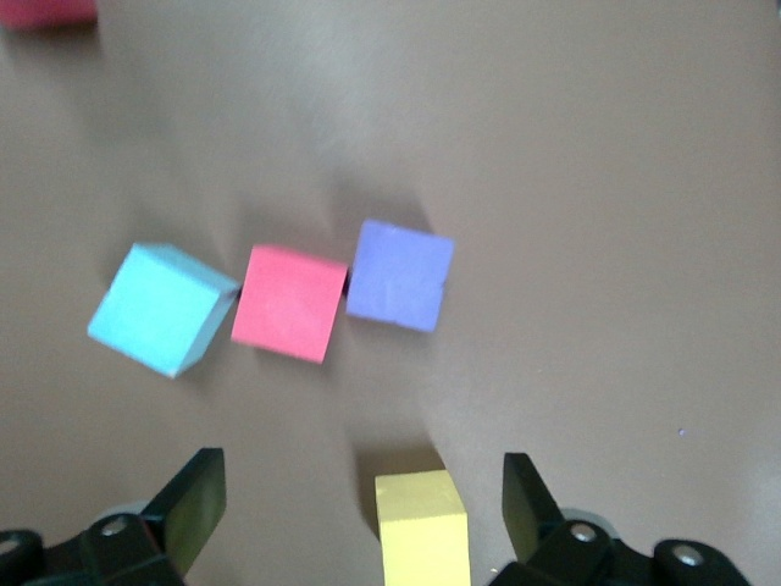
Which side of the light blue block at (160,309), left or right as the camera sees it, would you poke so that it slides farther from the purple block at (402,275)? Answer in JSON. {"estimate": "right"}
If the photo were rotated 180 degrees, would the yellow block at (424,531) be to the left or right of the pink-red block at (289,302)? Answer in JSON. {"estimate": "left"}
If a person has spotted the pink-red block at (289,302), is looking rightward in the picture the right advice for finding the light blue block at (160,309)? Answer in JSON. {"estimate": "no"}
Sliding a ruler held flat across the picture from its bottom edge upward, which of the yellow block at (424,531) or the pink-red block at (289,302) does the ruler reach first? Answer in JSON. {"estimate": "the yellow block"}
